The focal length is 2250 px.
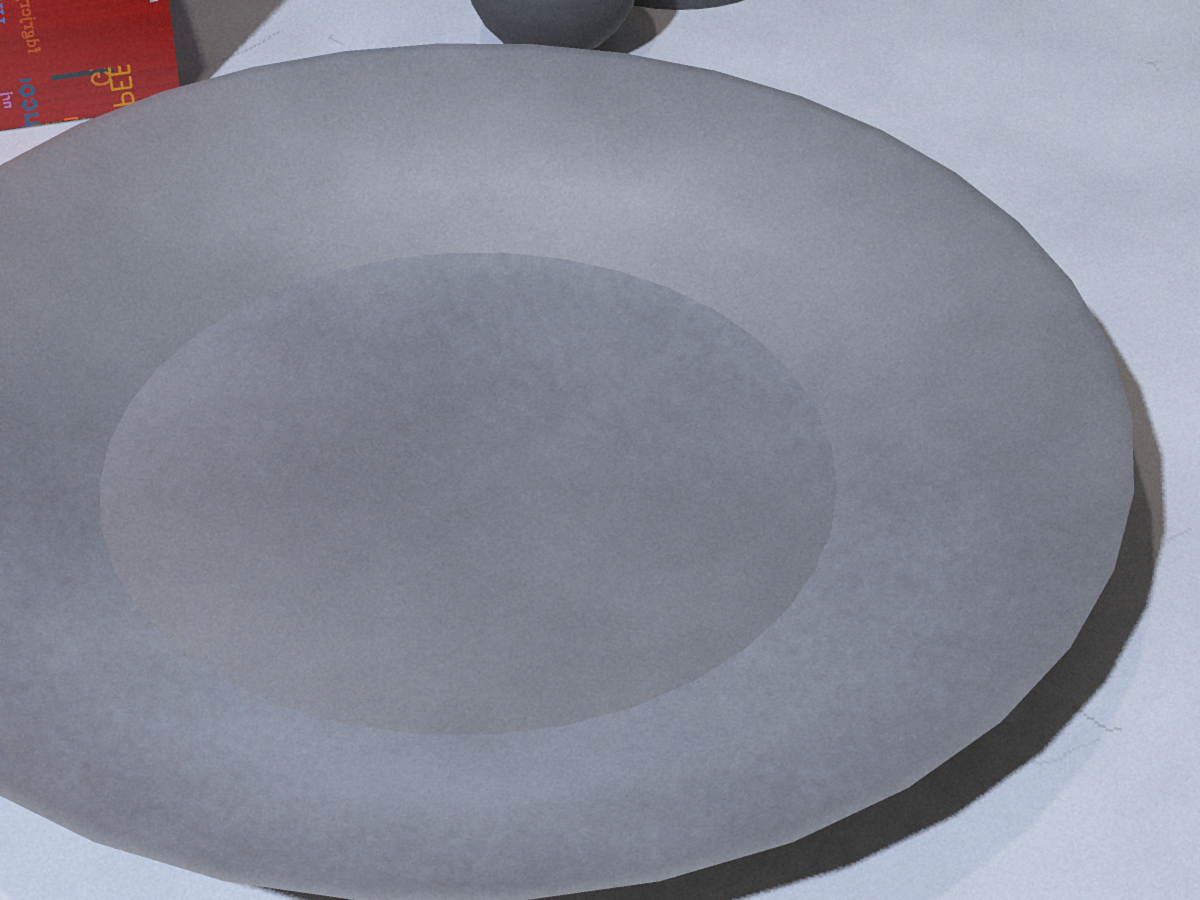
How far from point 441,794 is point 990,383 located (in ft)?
0.436

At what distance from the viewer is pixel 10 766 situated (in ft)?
1.060

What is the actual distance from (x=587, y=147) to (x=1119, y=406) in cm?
13.2

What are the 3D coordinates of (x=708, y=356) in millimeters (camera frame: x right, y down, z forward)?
(21, -18, 429)

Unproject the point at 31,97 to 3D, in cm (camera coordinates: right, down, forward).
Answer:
(-12.3, -7.7, 48.9)

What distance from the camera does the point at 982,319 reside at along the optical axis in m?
0.417

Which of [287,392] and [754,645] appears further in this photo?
[287,392]

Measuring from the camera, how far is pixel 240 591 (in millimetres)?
378

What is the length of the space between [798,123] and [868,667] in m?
0.145

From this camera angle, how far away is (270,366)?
1.393ft

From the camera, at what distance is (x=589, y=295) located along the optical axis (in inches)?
17.45

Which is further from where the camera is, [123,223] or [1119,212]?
[1119,212]

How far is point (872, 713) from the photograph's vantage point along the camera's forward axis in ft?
1.120

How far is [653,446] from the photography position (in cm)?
40.8

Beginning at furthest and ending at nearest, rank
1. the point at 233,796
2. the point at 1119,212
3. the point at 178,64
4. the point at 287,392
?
the point at 178,64 → the point at 1119,212 → the point at 287,392 → the point at 233,796

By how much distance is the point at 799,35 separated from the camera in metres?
0.530

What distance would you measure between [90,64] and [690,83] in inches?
5.16

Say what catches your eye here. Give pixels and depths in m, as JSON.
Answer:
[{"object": "plate", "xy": [522, 471], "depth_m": 0.403}]
